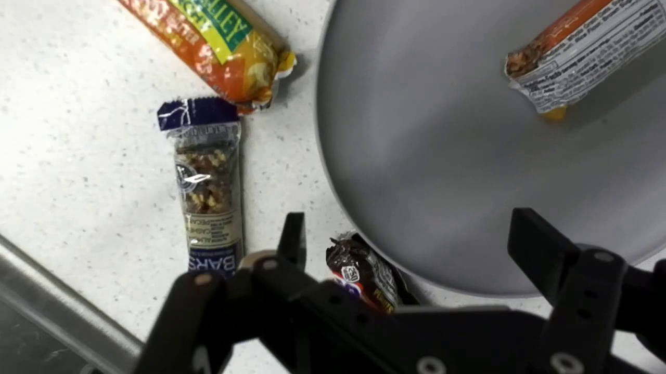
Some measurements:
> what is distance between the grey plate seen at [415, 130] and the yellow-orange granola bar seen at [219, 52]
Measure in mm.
118mm
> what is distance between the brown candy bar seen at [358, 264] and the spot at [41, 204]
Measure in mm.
204mm
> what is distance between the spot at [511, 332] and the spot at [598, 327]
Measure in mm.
17mm
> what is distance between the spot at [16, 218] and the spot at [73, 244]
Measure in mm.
37mm
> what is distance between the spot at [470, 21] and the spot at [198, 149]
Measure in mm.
166mm
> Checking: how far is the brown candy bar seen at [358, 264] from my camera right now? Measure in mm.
235mm
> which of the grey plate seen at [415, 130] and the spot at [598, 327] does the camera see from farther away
the grey plate seen at [415, 130]
